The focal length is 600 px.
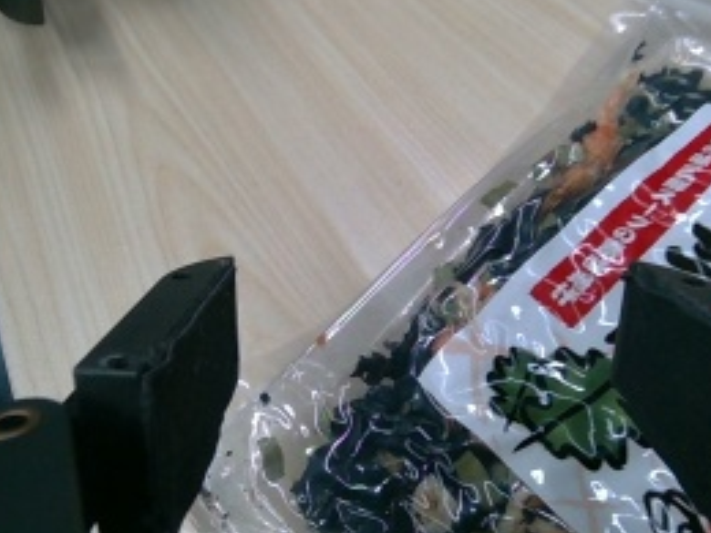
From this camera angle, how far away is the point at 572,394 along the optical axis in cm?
13.4

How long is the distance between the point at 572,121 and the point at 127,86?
174 millimetres

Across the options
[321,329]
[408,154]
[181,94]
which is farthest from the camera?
[181,94]

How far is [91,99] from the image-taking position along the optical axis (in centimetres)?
24.2

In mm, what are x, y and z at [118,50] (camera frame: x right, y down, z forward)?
(-102, -93, 255)

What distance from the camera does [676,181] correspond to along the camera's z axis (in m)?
0.156

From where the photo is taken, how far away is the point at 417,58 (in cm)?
21.8

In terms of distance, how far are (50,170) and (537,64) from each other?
18.4 cm

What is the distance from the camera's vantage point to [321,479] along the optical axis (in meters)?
0.147

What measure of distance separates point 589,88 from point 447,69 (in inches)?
1.96

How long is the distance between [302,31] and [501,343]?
15.8 centimetres

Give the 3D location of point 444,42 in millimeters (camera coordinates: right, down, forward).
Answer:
(34, -84, 220)

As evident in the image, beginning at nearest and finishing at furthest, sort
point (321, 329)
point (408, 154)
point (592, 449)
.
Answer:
point (592, 449), point (321, 329), point (408, 154)

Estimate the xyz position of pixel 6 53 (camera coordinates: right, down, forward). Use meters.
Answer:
(-0.159, -0.097, 0.270)

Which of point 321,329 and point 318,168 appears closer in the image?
point 321,329

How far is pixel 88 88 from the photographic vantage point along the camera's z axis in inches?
9.69

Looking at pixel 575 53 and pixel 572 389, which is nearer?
pixel 572 389

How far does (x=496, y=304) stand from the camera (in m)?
0.151

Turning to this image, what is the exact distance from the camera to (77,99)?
0.244 m

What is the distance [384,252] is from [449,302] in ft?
0.097

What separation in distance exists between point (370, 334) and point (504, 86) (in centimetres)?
10.1

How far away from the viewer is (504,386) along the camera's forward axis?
0.139 metres
